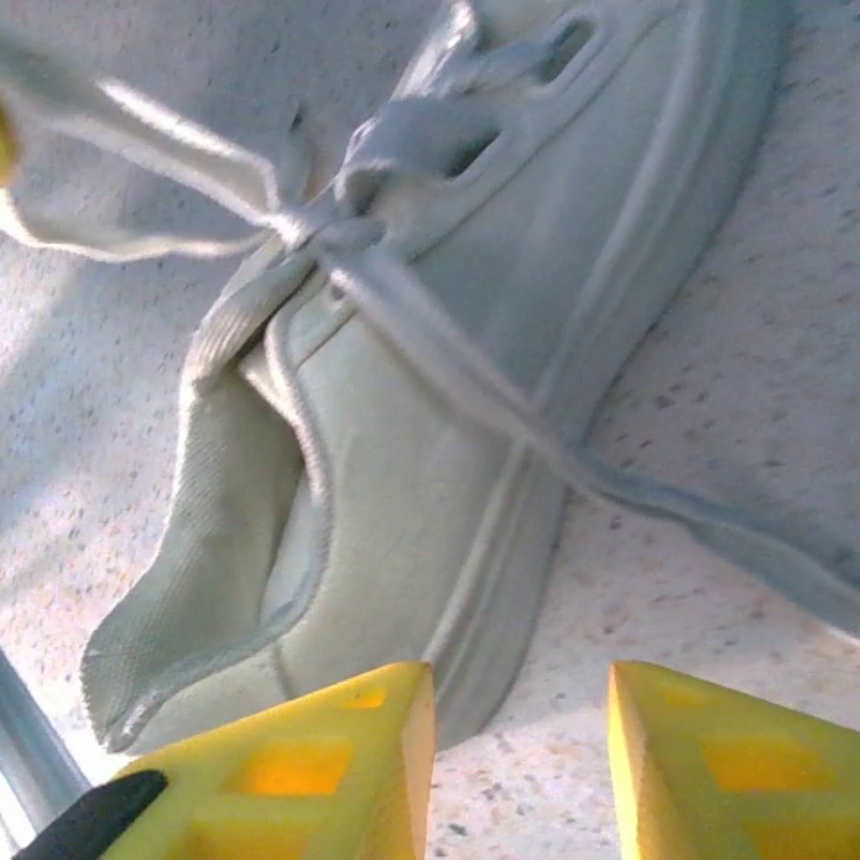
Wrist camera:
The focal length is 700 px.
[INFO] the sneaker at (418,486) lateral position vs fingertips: left 20 millimeters
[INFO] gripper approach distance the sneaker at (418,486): 57 millimeters
